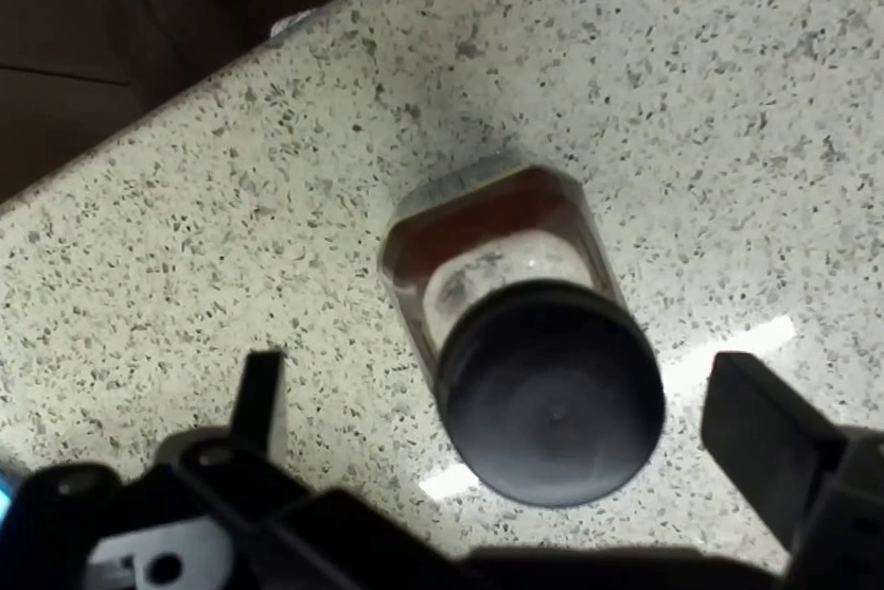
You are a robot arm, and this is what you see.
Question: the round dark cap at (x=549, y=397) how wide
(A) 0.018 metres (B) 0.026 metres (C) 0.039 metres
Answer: C

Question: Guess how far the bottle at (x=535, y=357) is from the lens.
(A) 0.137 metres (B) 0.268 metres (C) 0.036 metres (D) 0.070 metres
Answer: A

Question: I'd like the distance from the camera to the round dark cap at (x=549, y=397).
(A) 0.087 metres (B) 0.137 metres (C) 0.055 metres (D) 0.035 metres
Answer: B

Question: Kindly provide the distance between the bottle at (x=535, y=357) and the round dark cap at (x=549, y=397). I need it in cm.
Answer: 0.8 centimetres.

